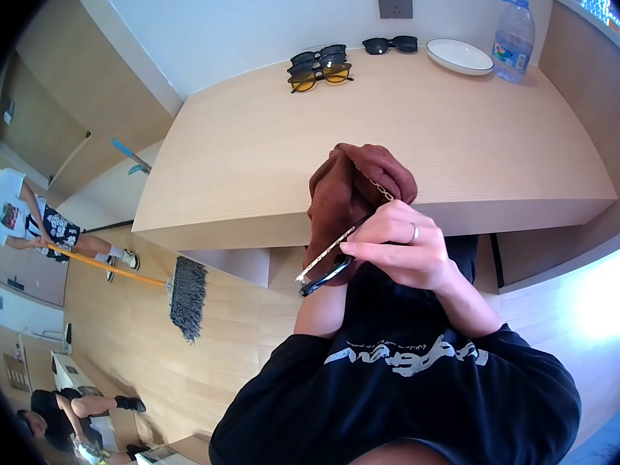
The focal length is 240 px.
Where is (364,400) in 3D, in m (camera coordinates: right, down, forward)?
(0.050, 0.165, 0.187)

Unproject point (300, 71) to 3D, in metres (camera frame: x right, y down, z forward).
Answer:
(-0.031, -0.388, 0.480)

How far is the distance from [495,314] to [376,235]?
276 mm

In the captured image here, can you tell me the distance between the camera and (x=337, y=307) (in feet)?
1.12

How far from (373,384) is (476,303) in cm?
18.5

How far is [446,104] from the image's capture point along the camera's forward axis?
0.38 metres

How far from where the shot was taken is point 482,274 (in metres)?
0.89

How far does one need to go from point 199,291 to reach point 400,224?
126.4cm

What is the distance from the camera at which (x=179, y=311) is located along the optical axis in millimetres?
1152

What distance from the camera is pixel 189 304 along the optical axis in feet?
3.84

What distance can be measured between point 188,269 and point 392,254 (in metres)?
1.34

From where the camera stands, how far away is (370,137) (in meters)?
0.44

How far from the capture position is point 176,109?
60.0 centimetres

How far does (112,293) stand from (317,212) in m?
2.00

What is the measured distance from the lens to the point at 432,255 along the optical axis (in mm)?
181

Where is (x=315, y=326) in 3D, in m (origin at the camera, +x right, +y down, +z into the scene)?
(0.007, 0.147, 0.351)

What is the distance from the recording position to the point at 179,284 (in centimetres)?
121.9
